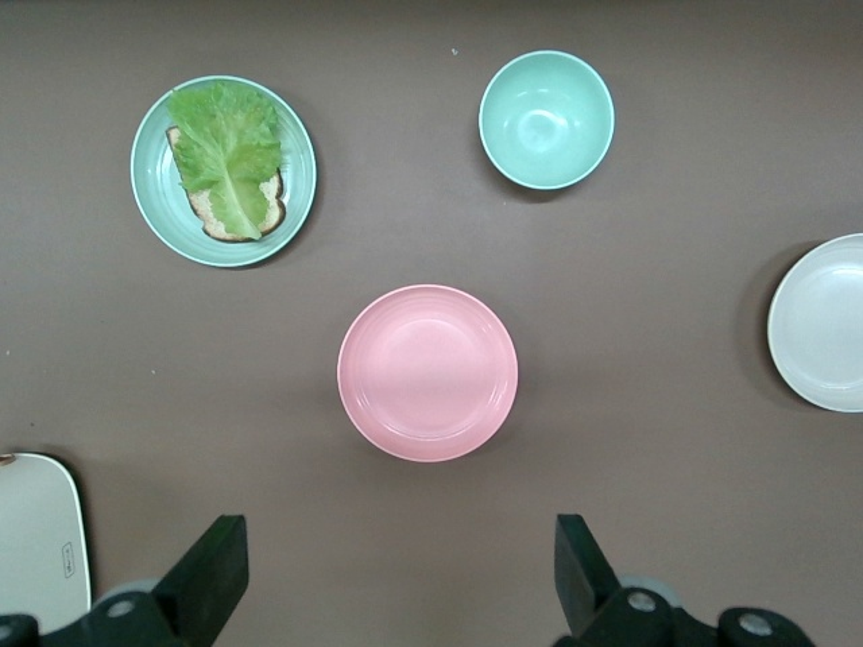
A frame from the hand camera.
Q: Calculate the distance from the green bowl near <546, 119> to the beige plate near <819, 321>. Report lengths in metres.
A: 0.378 m.
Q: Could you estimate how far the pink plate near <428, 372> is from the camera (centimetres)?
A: 59.6 cm.
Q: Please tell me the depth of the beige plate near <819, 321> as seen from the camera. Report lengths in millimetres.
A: 578 mm.
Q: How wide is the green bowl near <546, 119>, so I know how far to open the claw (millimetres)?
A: 136 mm.
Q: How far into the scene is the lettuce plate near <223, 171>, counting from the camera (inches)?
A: 21.6 in.
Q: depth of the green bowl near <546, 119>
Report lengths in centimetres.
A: 55.6 cm.
